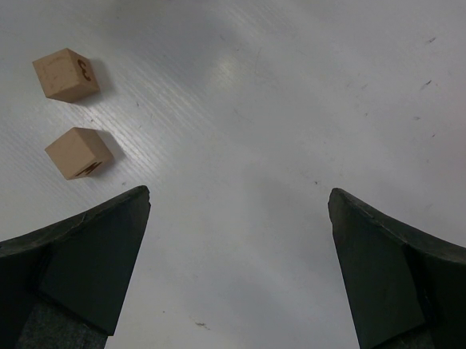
Do we move right or left to line up with the wood block near 65,75?
Answer:
Left.
From the fingertips, how far forward (along the gripper axis) is the wood block near 65,75?
Answer:
Around 11.4 cm.
